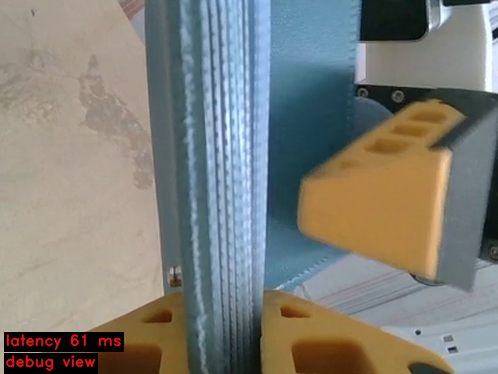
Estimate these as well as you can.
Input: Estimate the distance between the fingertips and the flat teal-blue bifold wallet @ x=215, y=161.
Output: Distance is 4.4 centimeters.
